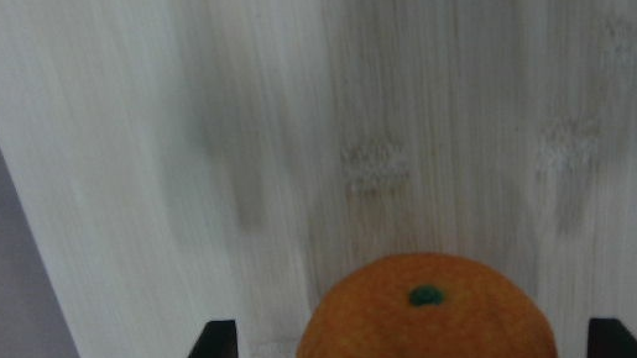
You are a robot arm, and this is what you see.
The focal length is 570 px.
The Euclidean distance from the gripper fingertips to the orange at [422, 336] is 0.027 meters.
